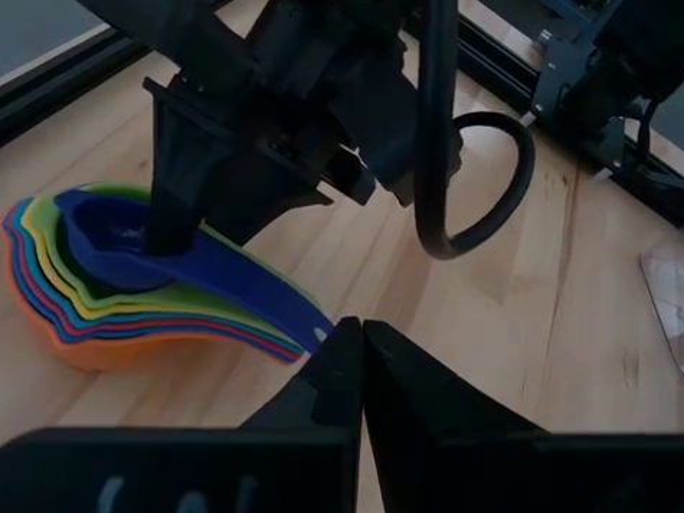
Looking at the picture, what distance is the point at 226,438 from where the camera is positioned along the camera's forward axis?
3.4 centimetres

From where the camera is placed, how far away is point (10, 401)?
8.32 inches

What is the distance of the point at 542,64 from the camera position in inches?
23.12

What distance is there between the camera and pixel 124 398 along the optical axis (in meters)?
0.23

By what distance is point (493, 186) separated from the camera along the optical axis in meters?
0.45

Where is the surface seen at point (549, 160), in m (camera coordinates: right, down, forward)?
(0.227, -0.105, 0.518)

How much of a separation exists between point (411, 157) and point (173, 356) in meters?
0.17

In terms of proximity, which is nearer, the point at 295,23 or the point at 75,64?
the point at 295,23

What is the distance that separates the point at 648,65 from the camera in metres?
0.45

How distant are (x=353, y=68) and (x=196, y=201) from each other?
0.09m

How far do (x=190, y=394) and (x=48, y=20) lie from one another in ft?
5.46

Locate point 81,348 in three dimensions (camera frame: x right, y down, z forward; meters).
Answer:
(-0.111, 0.039, 0.193)

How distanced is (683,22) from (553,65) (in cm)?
17.6

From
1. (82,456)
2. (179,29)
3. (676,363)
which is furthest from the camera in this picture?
(676,363)

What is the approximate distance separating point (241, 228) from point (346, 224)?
135 mm

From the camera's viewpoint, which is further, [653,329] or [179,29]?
[653,329]

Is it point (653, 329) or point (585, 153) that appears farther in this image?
point (585, 153)

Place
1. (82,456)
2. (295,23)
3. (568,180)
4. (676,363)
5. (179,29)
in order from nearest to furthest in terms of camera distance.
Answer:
1. (82,456)
2. (179,29)
3. (295,23)
4. (676,363)
5. (568,180)

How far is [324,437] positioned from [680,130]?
3.62 meters

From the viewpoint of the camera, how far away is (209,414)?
24.6 centimetres

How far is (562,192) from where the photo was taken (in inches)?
19.58

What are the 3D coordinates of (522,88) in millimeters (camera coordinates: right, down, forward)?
(205, -192, 540)

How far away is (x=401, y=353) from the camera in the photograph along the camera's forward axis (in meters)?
0.08
